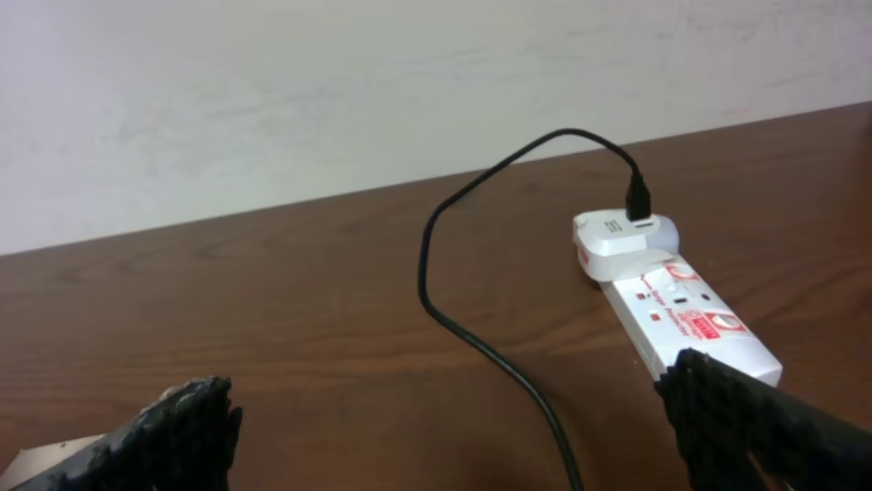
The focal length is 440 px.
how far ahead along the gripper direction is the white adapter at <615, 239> 23 centimeters
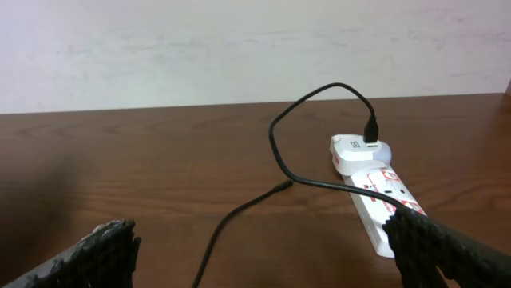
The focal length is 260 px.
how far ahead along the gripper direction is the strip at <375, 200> 17 centimeters
